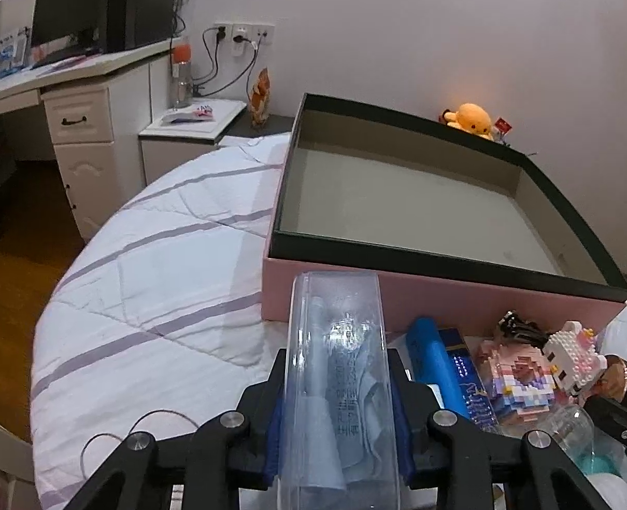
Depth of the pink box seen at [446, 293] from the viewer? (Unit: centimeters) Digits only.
15.5
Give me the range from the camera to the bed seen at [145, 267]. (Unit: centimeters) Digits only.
17.9
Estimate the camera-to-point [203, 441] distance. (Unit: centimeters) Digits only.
6.4
